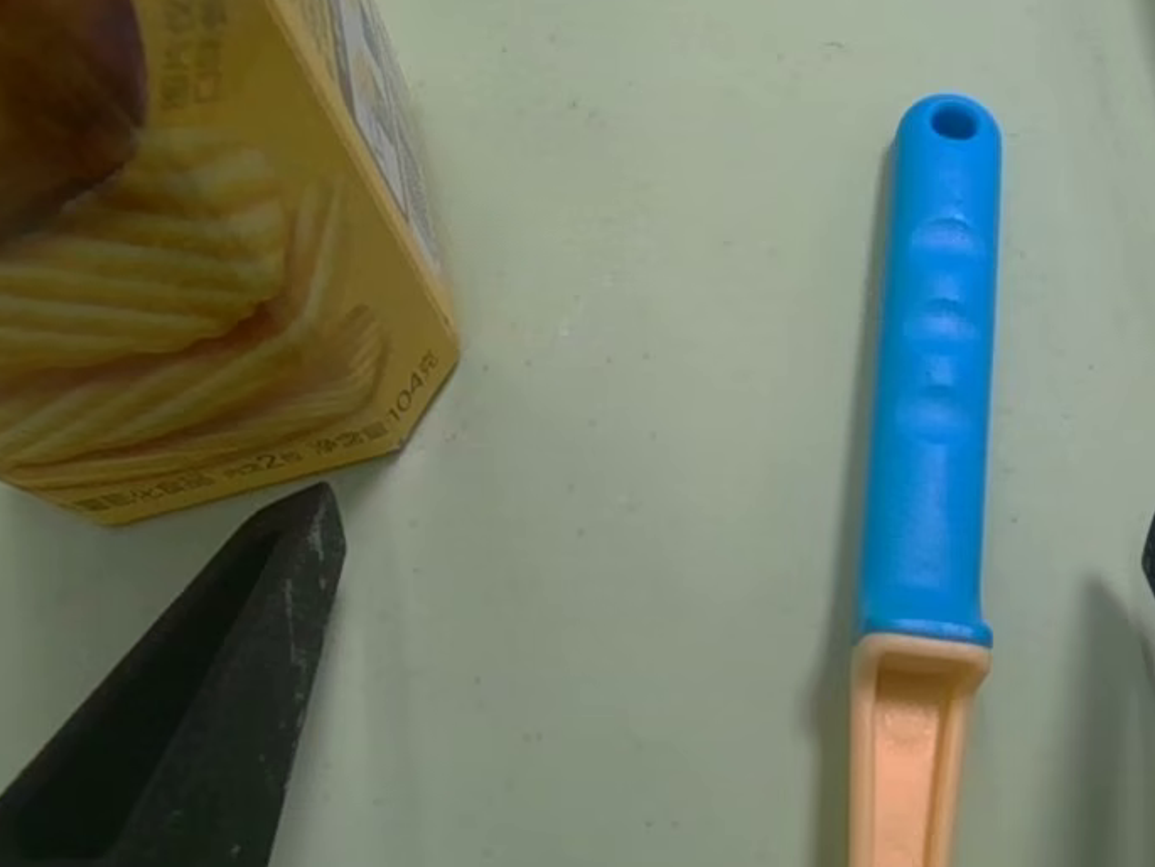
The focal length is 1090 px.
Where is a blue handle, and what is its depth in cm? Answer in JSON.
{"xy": [919, 582], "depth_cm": 12.0}
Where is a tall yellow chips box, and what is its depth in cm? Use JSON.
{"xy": [5, 177], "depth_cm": 7.1}
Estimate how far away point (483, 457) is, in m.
0.14
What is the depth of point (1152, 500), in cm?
13.8
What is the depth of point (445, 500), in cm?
14.0
